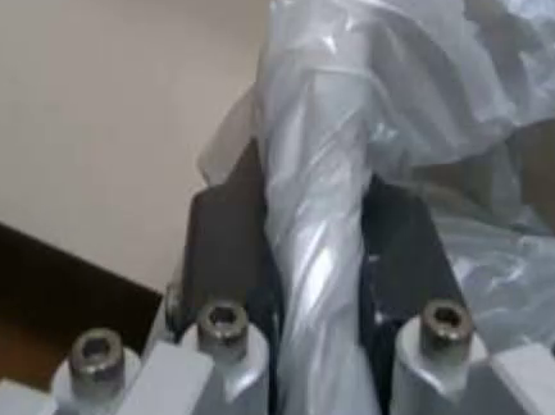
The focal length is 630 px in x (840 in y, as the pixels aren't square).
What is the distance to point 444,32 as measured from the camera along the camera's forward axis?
0.453 feet

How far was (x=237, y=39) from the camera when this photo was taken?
240 mm

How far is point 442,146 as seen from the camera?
0.481 ft

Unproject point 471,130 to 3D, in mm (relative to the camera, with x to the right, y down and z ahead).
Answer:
(45, -14, 147)

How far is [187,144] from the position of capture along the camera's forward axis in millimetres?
256

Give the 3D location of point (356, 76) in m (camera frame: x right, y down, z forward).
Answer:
(0.016, -0.020, 0.129)

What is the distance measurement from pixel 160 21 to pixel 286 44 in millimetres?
117

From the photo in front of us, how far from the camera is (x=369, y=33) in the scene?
0.132 metres

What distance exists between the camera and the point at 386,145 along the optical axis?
0.140m

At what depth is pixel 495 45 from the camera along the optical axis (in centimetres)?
14.1

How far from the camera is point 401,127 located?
0.463 ft

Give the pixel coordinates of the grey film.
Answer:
(530, 8)
